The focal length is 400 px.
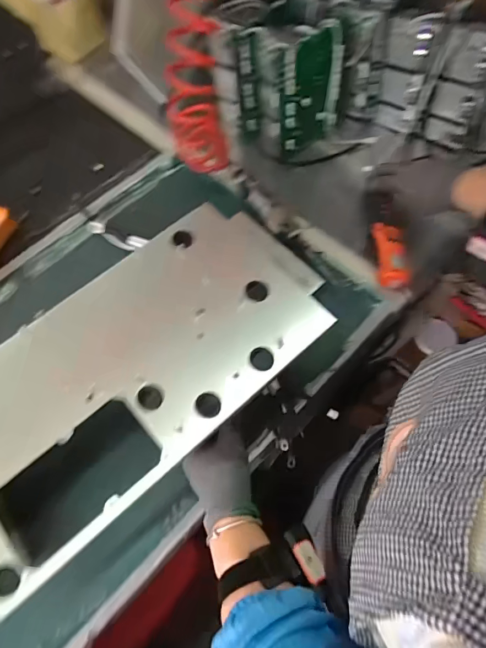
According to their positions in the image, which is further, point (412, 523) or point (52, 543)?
point (52, 543)

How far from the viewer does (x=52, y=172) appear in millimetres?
776

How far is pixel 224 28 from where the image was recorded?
645mm

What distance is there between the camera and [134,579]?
19.04 inches

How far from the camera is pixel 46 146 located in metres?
0.743

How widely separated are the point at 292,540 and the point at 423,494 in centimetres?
21.7

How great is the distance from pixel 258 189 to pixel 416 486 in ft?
1.800

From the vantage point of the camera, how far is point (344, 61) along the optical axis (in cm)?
72.0

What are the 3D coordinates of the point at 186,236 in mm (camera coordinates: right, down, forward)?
(-75, -117, 539)

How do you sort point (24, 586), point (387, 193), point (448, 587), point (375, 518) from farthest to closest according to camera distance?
point (387, 193), point (24, 586), point (375, 518), point (448, 587)

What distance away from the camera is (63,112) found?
2.358 feet

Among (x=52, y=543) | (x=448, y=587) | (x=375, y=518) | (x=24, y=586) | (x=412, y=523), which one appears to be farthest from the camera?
(x=52, y=543)

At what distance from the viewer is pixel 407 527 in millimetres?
231

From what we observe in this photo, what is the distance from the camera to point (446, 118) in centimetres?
73.7

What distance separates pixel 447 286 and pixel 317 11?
57.0 centimetres

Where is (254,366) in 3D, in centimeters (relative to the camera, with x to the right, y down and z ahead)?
(1.3, 4.9, 46.0)

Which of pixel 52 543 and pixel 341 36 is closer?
pixel 52 543

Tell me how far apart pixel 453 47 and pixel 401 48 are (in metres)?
0.108

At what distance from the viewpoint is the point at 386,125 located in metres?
0.799

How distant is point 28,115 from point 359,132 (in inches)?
24.73

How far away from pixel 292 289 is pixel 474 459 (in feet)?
1.026

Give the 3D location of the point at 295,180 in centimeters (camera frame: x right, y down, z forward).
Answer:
(10.4, -28.4, 79.9)
